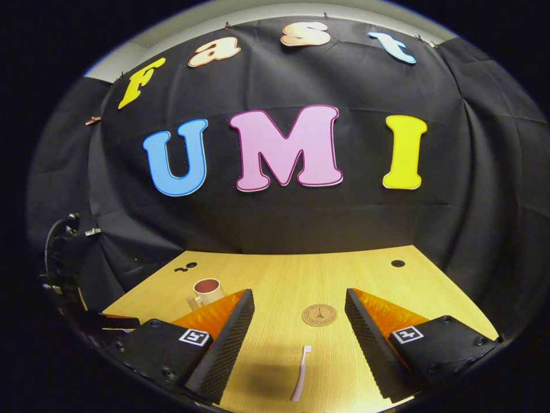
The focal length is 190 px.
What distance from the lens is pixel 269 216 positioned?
0.669 metres

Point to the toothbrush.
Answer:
(298, 389)

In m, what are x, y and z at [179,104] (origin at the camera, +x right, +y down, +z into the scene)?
(-0.381, -0.443, 0.535)

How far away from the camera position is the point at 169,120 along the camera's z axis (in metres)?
0.562

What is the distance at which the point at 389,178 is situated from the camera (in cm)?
53.9

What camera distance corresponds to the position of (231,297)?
130mm

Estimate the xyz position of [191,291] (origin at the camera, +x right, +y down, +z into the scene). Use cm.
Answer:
(-29.4, 32.3, 52.0)

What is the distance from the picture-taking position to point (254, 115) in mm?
526

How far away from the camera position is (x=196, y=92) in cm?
51.1

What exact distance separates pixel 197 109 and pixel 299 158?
425mm

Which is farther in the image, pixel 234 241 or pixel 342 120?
pixel 234 241

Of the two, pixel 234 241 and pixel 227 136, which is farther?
pixel 234 241

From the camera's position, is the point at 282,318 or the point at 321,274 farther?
the point at 321,274

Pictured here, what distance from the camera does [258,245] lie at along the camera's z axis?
0.735m

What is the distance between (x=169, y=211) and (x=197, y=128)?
420mm

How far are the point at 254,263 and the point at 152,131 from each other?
0.752 m

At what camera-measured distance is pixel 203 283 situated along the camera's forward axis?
440 millimetres

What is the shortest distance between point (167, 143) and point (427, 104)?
101.1cm
